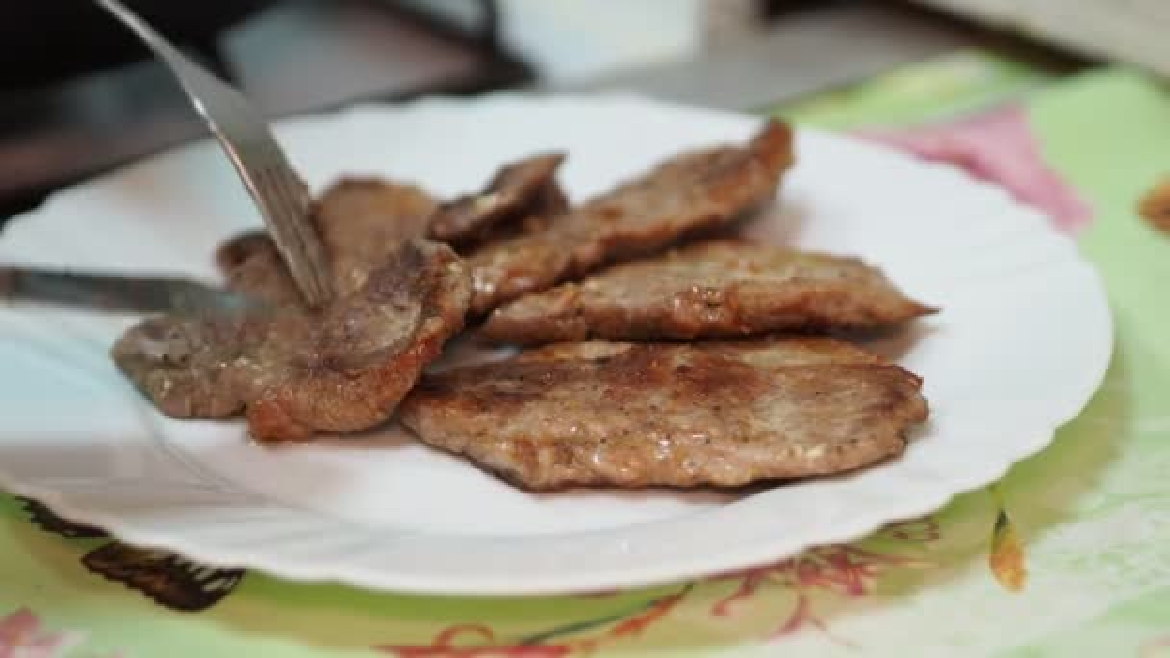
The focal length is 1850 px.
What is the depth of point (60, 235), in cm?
50.0
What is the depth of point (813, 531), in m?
0.367
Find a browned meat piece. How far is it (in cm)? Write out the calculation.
Location: (670, 410)
Opposite edges: (401, 418), (924, 406)
Size in pixels = √((924 − 401)² + (418 − 406)²) = 523 px
Real size ≈ 11.5 cm
Depth = focal length × real size ÷ size in pixels = 1850 × 11.5 ÷ 523 = 40.7 cm
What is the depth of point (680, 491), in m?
0.402
